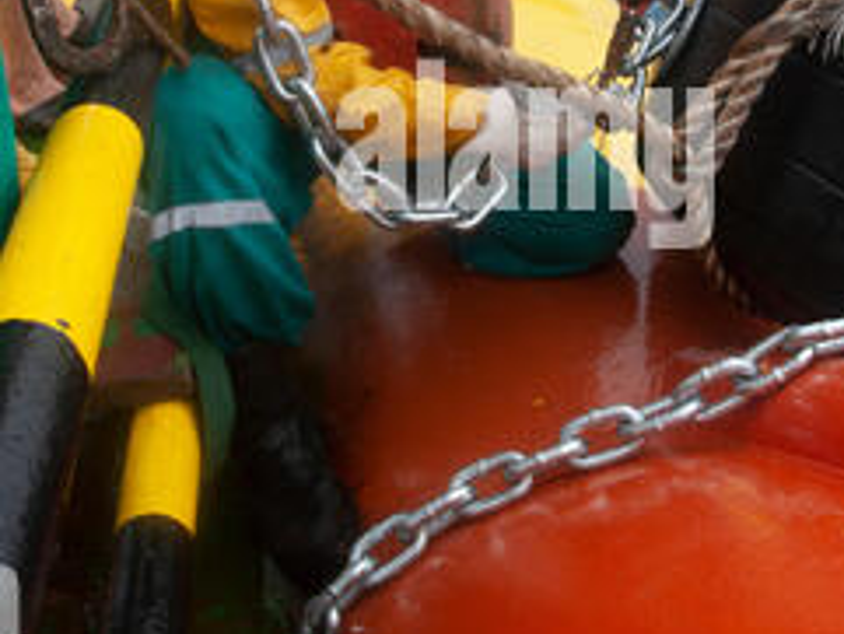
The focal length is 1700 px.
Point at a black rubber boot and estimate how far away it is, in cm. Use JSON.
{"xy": [288, 471], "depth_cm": 195.2}
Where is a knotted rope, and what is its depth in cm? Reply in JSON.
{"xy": [733, 82], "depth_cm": 182.0}
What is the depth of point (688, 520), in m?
1.57
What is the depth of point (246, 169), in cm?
200.1
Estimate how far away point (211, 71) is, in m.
2.02
